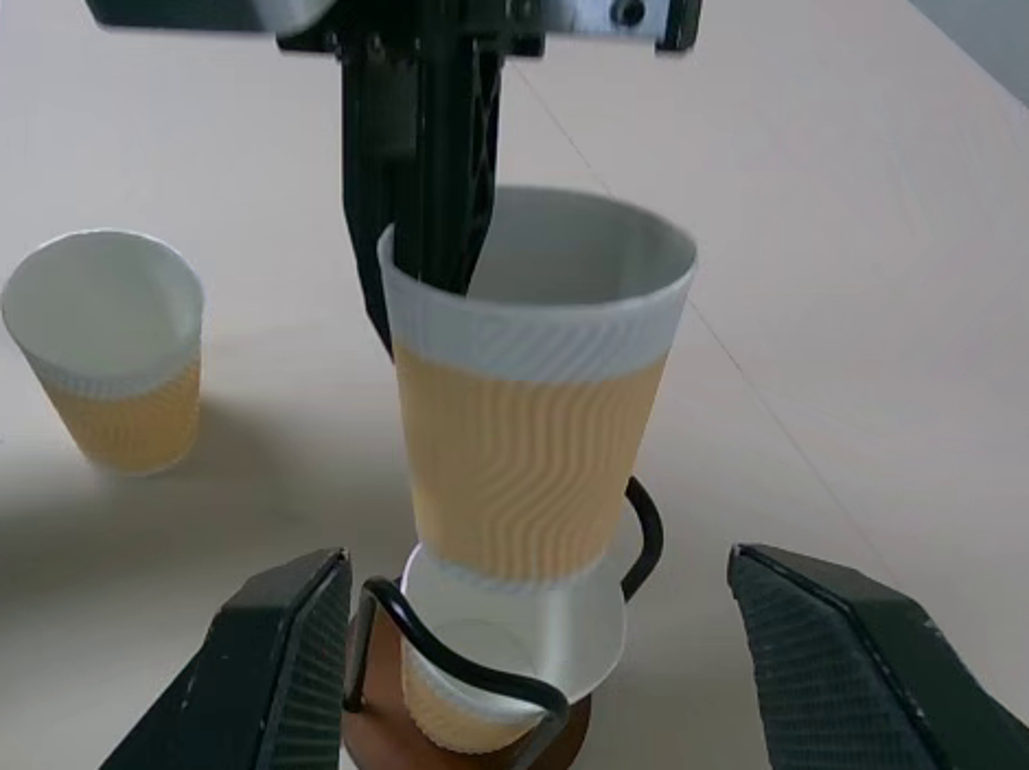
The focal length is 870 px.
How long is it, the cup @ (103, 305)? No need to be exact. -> Approximately 4 inches
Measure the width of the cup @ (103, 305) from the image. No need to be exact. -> Approximately 3 inches
